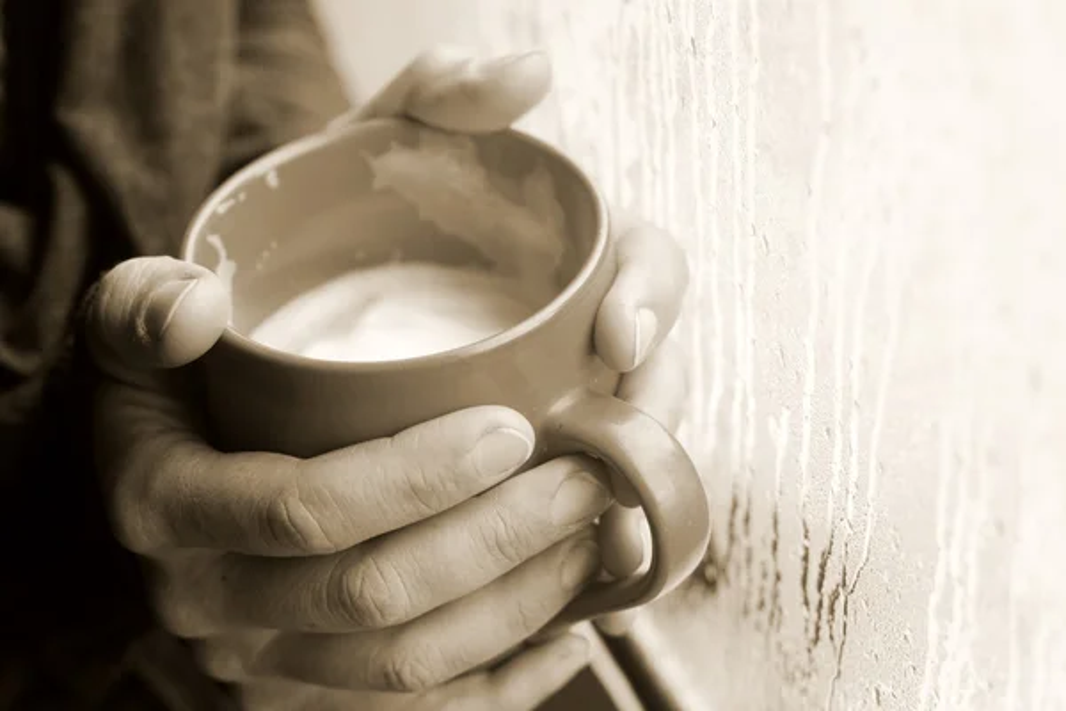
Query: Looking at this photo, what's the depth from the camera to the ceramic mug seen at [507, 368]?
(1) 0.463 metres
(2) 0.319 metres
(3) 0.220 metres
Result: (2)
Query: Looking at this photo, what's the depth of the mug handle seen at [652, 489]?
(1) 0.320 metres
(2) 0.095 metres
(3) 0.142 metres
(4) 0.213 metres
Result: (1)
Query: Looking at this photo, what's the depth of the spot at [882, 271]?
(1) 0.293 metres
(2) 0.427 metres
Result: (1)
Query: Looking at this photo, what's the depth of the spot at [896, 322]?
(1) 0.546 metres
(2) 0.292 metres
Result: (2)
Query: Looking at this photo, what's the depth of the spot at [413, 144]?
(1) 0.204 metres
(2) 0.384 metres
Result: (2)
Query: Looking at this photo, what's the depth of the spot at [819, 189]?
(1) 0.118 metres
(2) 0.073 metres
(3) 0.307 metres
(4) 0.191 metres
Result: (3)
